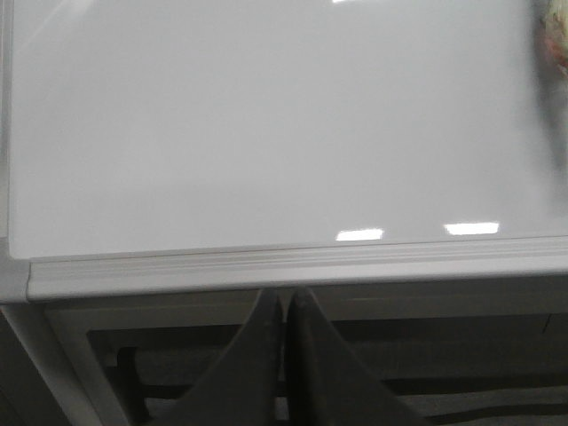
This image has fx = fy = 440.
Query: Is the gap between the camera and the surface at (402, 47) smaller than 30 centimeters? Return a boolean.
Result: true
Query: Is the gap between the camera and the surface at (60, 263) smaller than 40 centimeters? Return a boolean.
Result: true
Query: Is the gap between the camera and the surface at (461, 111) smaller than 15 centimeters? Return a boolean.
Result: false
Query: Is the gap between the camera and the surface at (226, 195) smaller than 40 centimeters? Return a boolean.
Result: true
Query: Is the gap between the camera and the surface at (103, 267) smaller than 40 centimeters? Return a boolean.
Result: true
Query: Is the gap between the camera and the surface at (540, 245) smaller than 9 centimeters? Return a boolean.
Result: false
